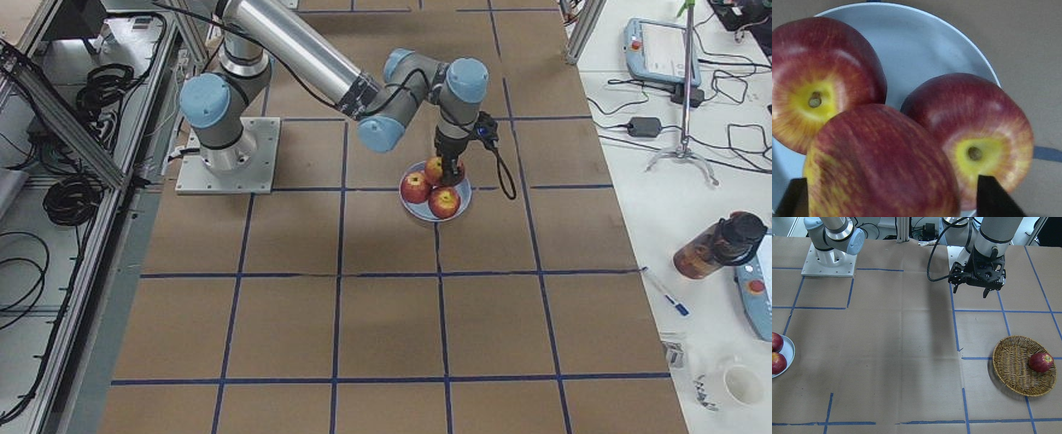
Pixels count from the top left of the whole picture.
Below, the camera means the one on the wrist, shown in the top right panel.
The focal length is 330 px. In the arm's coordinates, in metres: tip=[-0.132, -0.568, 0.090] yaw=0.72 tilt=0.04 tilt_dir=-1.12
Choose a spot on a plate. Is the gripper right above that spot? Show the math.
Plate: at (922, 47)
Where the gripper would land: (891, 191)
Error right in the picture ≈ 0.027 m
Error up in the picture ≈ 0.063 m
Picture right, in the arm's axes = (cos(yaw), sin(yaw)) = (cos(0.72), sin(0.72)) = (0.752, 0.659)
Picture up, in the arm's axes = (-sin(yaw), cos(yaw)) = (-0.659, 0.752)
Move = error right × picture right + error up × picture up = 0.027 × (0.752, 0.659) + 0.063 × (-0.659, 0.752) = (-0.021, 0.065) m
New position = tip + move = (-0.132, -0.568) + (-0.021, 0.065) = (-0.153, -0.503) m
Distance to move = √((-0.021)² + 0.065²) = 0.068 m
Lined up (within 0.02 m)? 0.068 ≥ 0.02, so no
